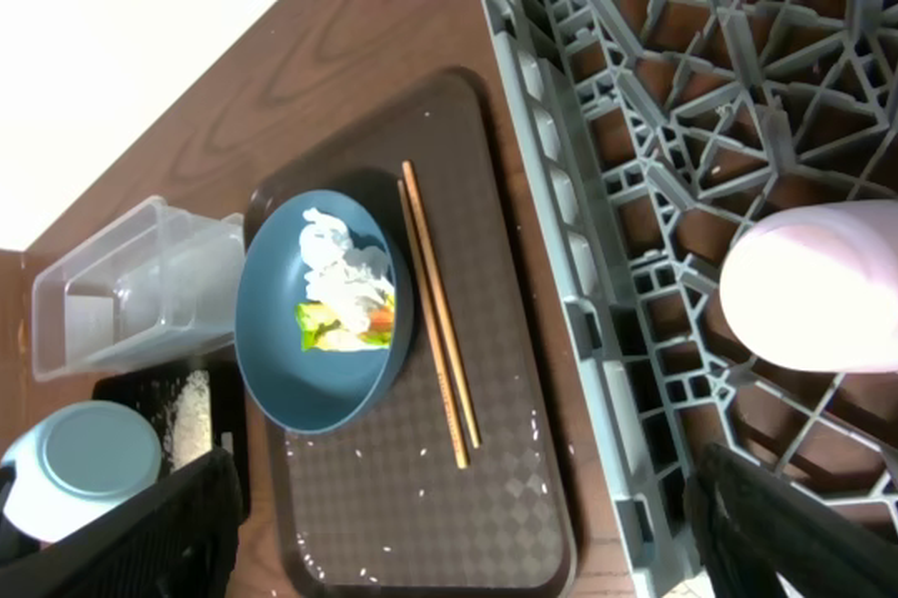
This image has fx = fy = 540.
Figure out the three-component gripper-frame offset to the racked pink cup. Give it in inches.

5.0 inches right / 0.2 inches up / 3.3 inches forward.

